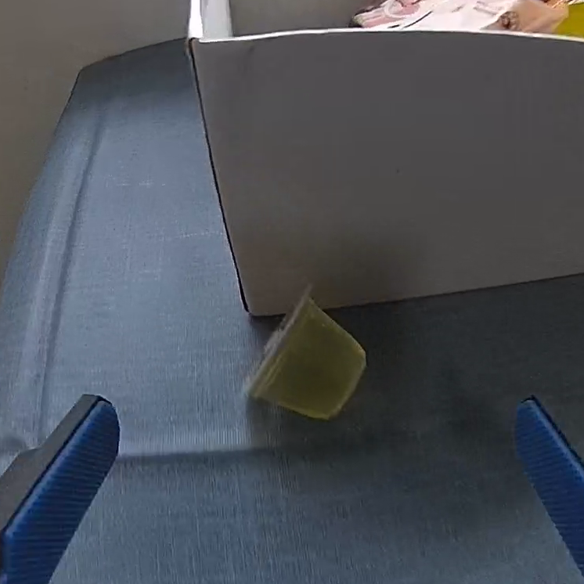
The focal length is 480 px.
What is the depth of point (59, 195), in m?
0.239
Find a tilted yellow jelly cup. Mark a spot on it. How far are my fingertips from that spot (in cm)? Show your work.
Where the fingertips would meet: pixel (319, 385), depth ≈ 13.1 cm
Tilted yellow jelly cup: pixel (312, 367), depth ≈ 15.8 cm
Forward = object depth - fingertip depth = 15.8 - 13.1 = 2.7 cm
Right of the fingertips ≈ -0.2 cm
Down from the fingertips ≈ 0.1 cm
Distance = √(forward² + right² + down²) = √(2.7² + (-0.2)² + 0.1²) = 2.7 cm
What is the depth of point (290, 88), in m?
0.111
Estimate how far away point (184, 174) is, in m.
0.245
